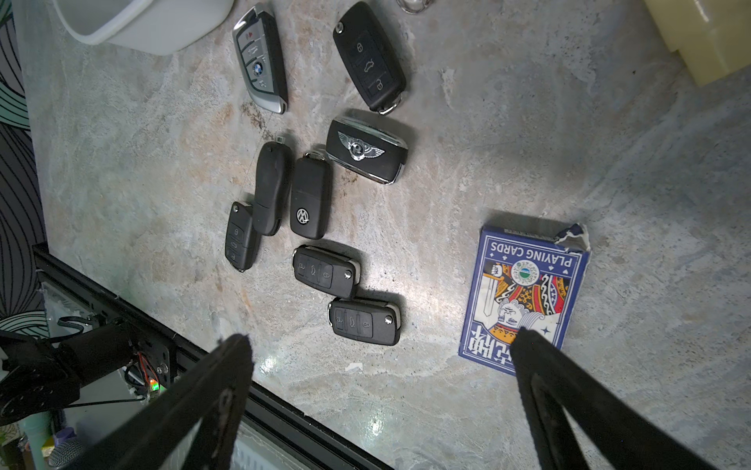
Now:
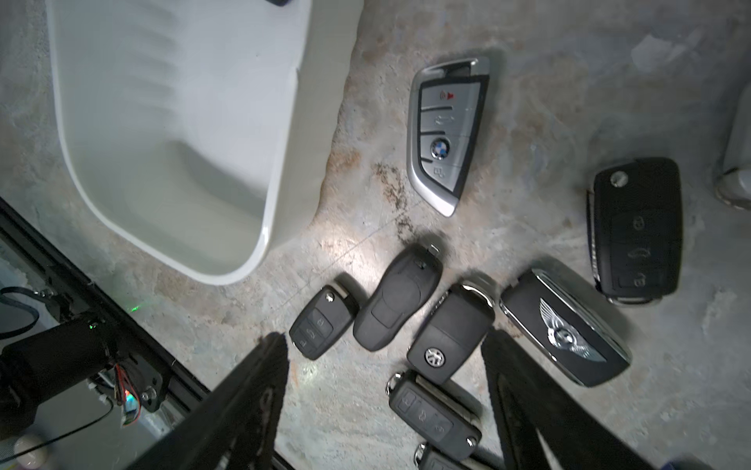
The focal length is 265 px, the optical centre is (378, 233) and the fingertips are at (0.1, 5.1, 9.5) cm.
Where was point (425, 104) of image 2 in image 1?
[241, 46]
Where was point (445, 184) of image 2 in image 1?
[268, 90]
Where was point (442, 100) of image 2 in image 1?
[248, 39]
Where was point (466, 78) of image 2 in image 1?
[254, 19]
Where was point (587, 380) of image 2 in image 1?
[387, 176]
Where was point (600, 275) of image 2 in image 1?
[363, 97]
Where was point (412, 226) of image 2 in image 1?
[272, 135]
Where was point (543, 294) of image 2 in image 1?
[338, 128]
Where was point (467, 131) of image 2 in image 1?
[266, 50]
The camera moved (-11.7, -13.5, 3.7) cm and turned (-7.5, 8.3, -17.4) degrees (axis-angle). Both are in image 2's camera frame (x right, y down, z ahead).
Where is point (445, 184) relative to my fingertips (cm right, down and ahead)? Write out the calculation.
In image 1: (268, 90)
Lens distortion: small
With the camera's turn undone = (268, 90) rotated by (7.5, -8.3, 17.4) degrees = (270, -8)
Parallax in y = -8 - 184 = -192 px
Pixels from centre = -8 - 233 = -241 px
Depth = (focal length × move down - pixels from centre × move ahead) / parallax = (265 × (-13.5) - (-241) × 3.7) / (-192) = (-3577.5 - (-891.7)) / (-192) = -2685.8 / (-192) = 14.0 cm
Right of the camera ≈ 3.6 cm
Down from the camera ≈ -2.4 cm
Offset = (right, down, depth) - fingertips = (3.6, -2.4, 14.0) - (0.1, 5.1, 9.5) = (3.5, -7.5, 4.5) cm
Is that point where the fingertips would close? no
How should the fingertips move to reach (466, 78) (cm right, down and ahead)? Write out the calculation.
In image 1: (254, 19)
Lens distortion: small
With the camera's turn undone = (254, 19) rotated by (7.5, -8.3, 17.4) degrees = (276, -106)
Parallax in x = 276 - 466 = -190 px
Pixels from centre = 276 - 378 = -102 px
Depth = (focal length × move right - pixels from centre × move ahead) / parallax = (265 × (-11.7) - (-102) × 3.7) / (-190) = (-3100.5 - (-377.4)) / (-190) = -2723.1 / (-190) = 14.3 cm
Right of the camera ≈ 4.8 cm
Down from the camera ≈ -7.8 cm
Offset = (right, down, depth) - fingertips = (4.8, -7.8, 14.3) - (0.1, 5.1, 9.5) = (4.7, -12.9, 4.8) cm
Is that point where the fingertips would close? no
